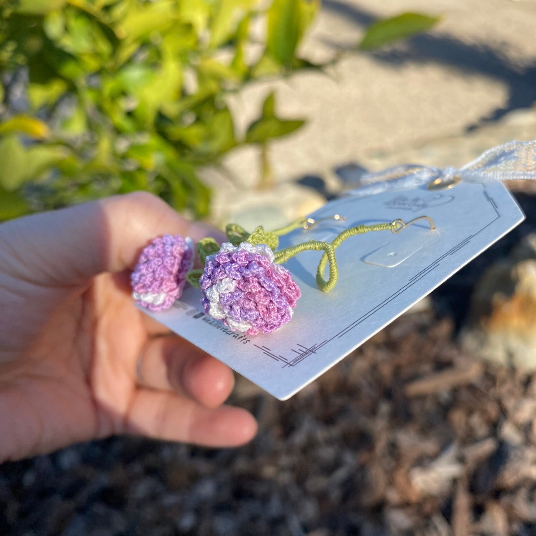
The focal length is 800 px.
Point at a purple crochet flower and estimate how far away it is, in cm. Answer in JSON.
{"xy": [247, 289], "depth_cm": 16.1}
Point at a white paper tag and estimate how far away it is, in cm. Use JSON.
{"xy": [357, 282], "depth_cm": 17.2}
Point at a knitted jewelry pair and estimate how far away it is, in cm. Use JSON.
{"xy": [238, 273], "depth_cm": 16.1}
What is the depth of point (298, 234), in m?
0.20
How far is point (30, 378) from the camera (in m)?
0.23
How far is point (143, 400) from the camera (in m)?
0.25
